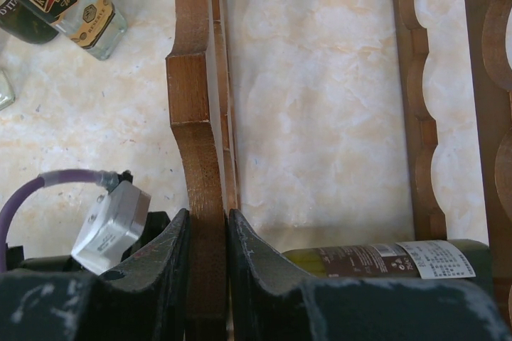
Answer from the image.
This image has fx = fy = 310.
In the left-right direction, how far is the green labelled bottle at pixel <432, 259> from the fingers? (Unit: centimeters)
My estimate is 18.4 cm to the right.
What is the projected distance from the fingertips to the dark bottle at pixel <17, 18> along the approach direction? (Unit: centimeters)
That'd be 27.2 cm.
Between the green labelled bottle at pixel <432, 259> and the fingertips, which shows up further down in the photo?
The green labelled bottle at pixel <432, 259> is further down in the photo.
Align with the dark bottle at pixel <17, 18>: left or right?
I'm going with left.
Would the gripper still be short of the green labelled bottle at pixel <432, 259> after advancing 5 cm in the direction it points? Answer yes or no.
No
